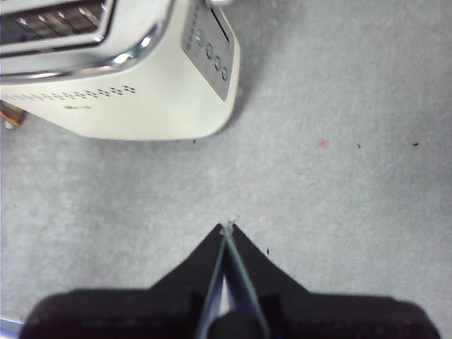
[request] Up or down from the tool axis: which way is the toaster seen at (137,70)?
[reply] Up.
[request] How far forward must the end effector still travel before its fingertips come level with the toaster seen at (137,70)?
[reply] About 0.143 meters.
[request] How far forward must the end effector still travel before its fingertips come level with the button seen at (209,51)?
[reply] About 0.211 meters.
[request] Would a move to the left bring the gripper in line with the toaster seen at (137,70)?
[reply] yes
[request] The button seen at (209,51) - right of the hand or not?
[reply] no
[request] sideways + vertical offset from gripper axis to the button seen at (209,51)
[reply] Left: 0.021 meters, up: 0.067 meters.
